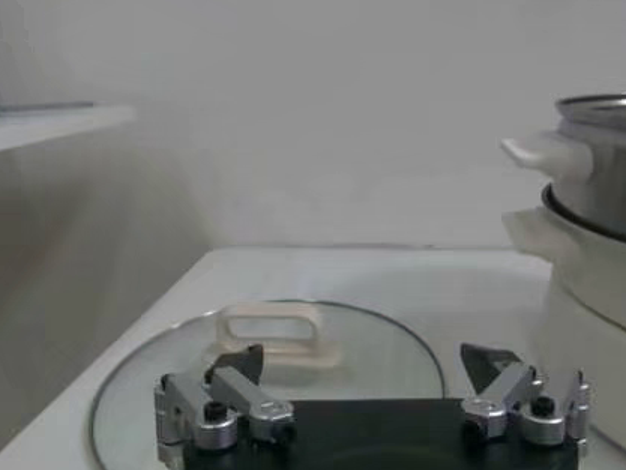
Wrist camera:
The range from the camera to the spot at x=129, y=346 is 48 centimetres.
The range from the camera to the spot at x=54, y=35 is 67 centimetres.
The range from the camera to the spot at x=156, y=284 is 77 centimetres.
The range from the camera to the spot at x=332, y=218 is 70 centimetres.
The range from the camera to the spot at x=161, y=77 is 67 centimetres.
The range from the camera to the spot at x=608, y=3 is 56 centimetres.
